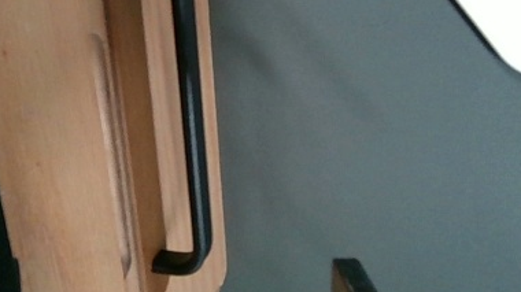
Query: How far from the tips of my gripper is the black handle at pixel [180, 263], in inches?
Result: It measures 4.8 inches.
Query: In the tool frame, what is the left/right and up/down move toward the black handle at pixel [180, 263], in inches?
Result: Shift 0.1 inches to the left and 2.1 inches down.
